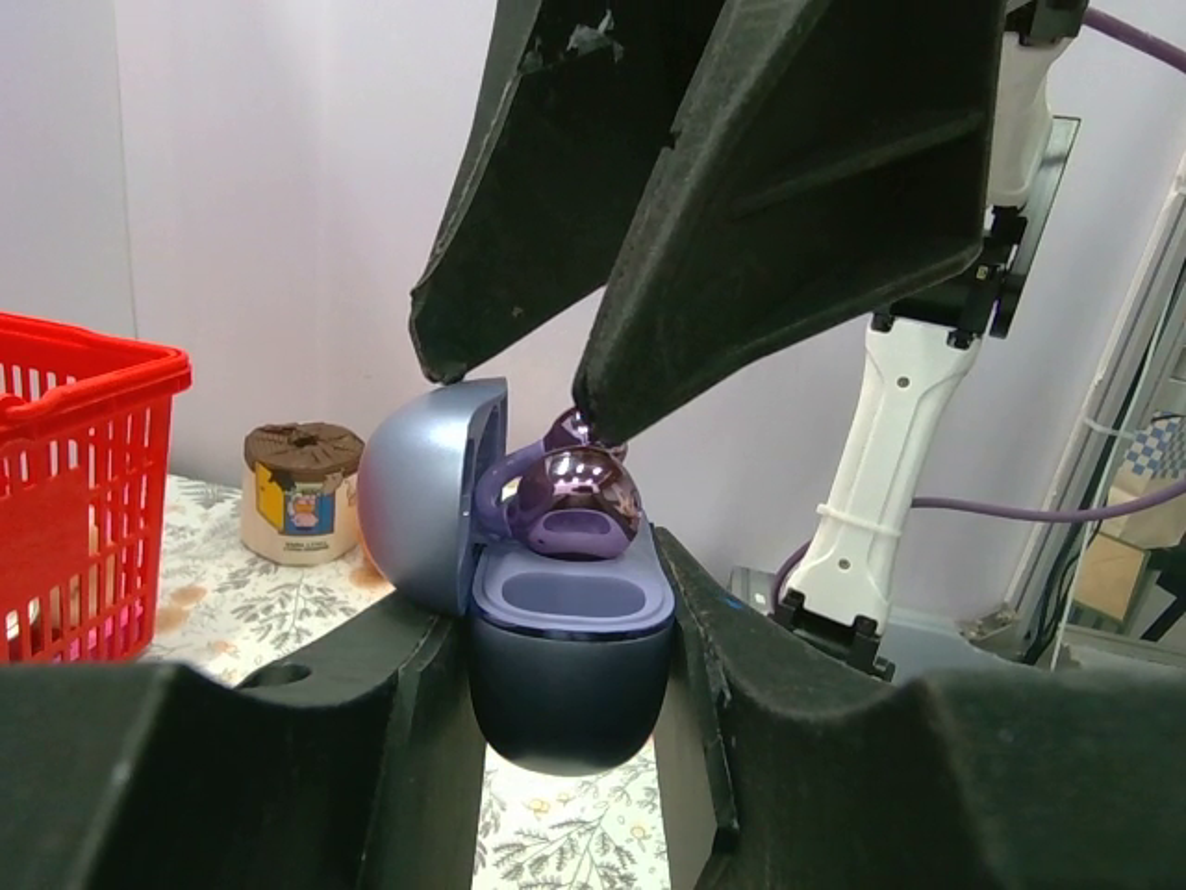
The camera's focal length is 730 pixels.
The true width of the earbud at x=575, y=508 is 2.0 cm.
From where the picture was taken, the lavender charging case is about 8.4 cm away.
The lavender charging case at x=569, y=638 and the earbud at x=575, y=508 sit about 2.3 cm from each other.
